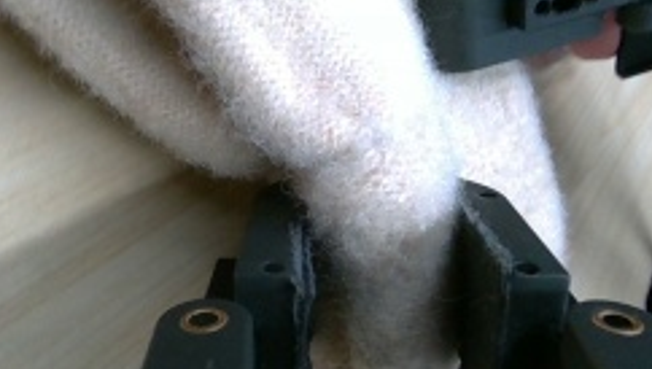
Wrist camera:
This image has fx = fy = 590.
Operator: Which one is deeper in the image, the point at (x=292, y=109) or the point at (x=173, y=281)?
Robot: the point at (x=173, y=281)
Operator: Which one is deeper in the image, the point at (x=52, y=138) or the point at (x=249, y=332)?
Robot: the point at (x=52, y=138)
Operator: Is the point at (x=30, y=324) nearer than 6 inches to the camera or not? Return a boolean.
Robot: true
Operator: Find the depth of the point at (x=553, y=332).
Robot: 2.9 inches
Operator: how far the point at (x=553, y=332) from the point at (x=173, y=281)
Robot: 2.5 inches
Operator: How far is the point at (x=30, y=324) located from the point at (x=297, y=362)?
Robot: 1.7 inches
